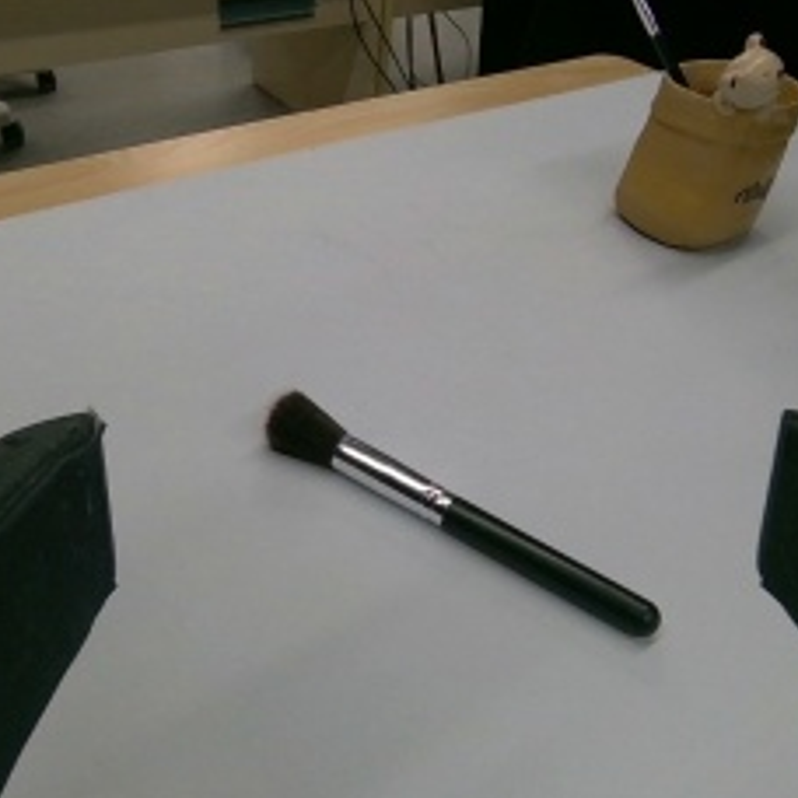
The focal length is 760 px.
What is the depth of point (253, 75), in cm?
213.9
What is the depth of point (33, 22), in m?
1.297
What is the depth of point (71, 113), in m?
1.934
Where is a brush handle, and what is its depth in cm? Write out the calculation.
Location: (467, 523)
Edge pixels: (446, 512), (655, 626)
Apparent size = √((655 − 446)² + (626 − 512)²) = 238 px
Actual size ≈ 7.3 cm
Depth = focal length × actual size ÷ apparent size = 760 × 7.3 ÷ 238 = 23.3 cm
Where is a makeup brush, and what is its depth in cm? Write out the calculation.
Location: (309, 435)
Edge pixels: (270, 413), (658, 614)
Apparent size = √((658 − 270)² + (614 − 413)²) = 437 px
Actual size ≈ 14.6 cm
Depth = focal length × actual size ÷ apparent size = 760 × 14.6 ÷ 437 = 25.4 cm
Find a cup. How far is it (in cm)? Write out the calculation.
Location: (708, 148)
Edge pixels: (646, 126), (772, 179)
Apparent size = √((772 − 646)² + (179 − 126)²) = 137 px
Actual size ≈ 7.0 cm
Depth = focal length × actual size ÷ apparent size = 760 × 7.0 ÷ 137 = 38.8 cm
